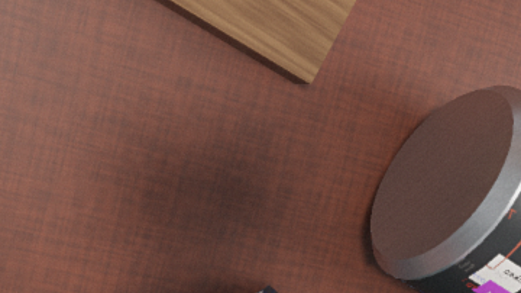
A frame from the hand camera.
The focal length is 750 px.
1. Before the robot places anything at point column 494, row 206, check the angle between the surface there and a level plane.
45 degrees
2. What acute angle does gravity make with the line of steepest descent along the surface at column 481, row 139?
0 degrees
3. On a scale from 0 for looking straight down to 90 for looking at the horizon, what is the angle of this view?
18 degrees
